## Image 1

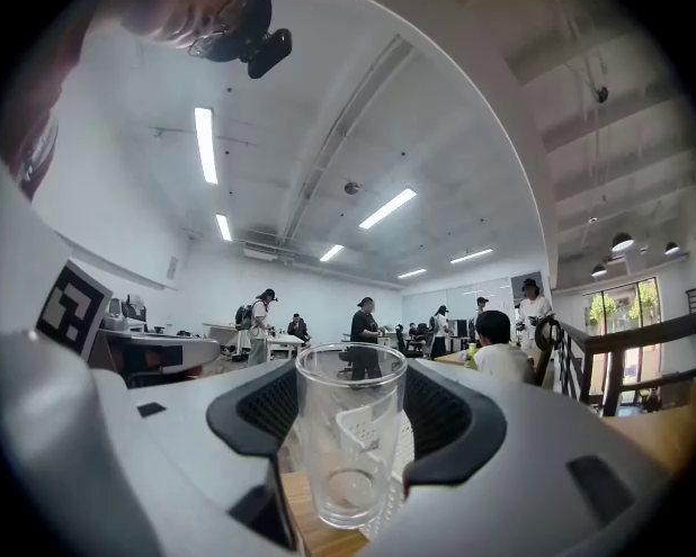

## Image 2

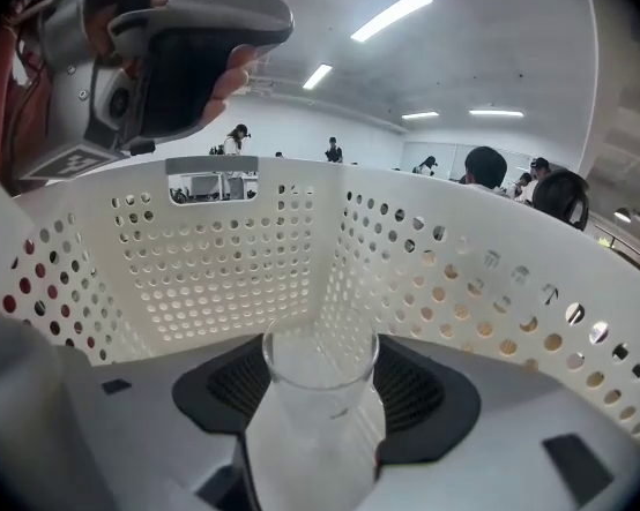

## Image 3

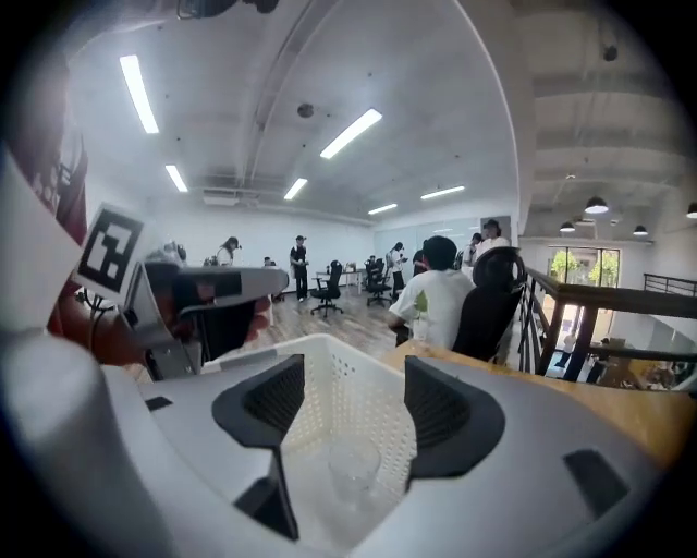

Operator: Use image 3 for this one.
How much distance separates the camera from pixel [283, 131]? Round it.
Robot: 2.4 m
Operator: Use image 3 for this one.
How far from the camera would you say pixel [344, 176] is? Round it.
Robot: 4.5 m
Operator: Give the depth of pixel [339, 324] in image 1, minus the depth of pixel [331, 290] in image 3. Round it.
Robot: 2.4 m
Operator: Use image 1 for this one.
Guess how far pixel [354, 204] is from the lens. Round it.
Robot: 3.6 m
